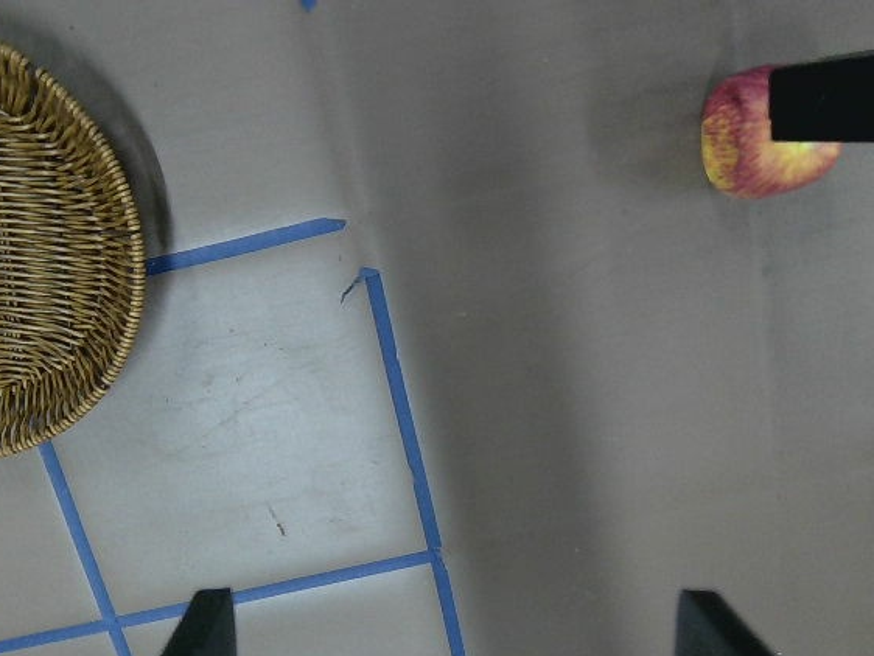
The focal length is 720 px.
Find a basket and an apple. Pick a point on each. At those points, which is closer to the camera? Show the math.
Basket: pixel (11, 226), depth ≈ 42.7 cm
Apple: pixel (747, 164), depth ≈ 37.6 cm
Compare the depths: 37.6 < 42.7
Answer: apple
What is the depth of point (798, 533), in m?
0.496
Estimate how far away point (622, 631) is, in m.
0.513
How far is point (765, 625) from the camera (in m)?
0.514
